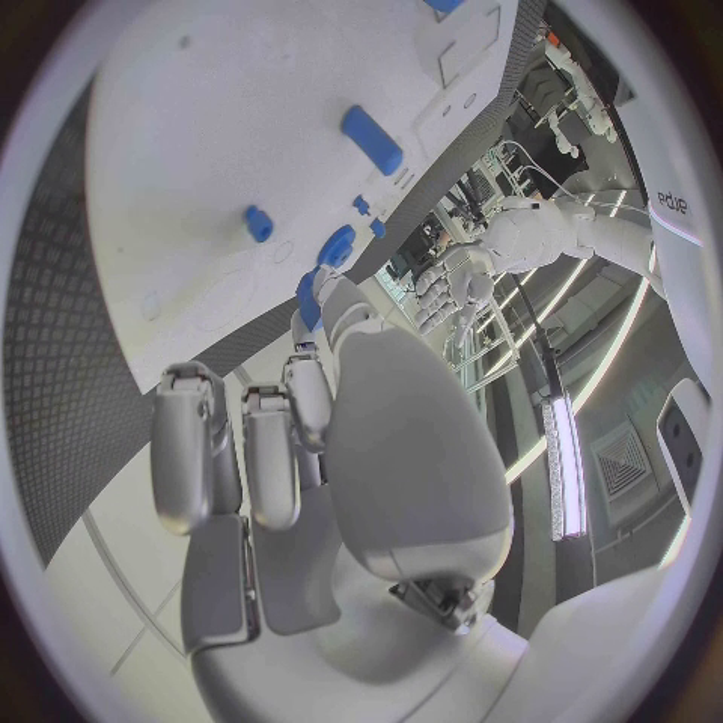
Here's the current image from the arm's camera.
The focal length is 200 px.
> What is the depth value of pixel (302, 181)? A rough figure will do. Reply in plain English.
The estimated depth of pixel (302, 181) from the camera is 11 cm.
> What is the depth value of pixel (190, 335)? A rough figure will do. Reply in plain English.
The estimated depth of pixel (190, 335) from the camera is 14 cm.
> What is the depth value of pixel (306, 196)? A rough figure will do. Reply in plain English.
The estimated depth of pixel (306, 196) from the camera is 13 cm.
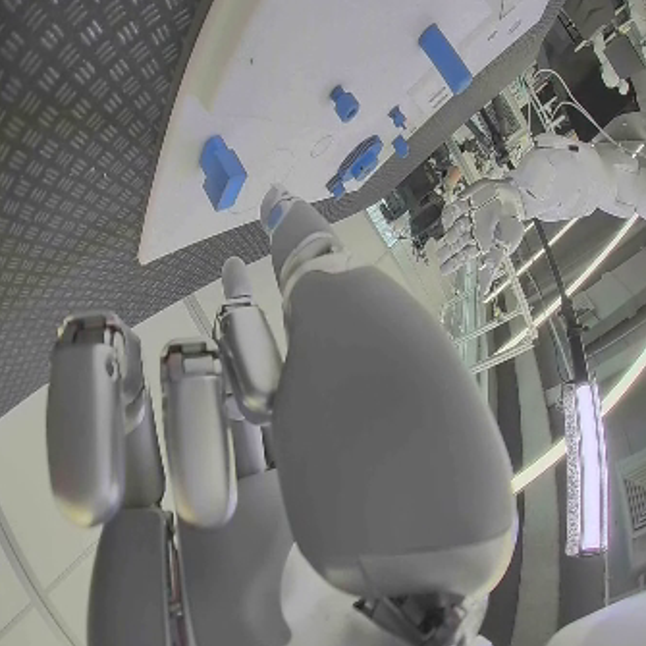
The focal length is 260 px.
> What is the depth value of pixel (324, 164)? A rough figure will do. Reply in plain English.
The estimated depth of pixel (324, 164) from the camera is 25 cm.
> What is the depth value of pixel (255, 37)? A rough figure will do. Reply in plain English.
The estimated depth of pixel (255, 37) from the camera is 7 cm.
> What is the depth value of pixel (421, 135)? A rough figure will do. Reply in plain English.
The estimated depth of pixel (421, 135) from the camera is 44 cm.
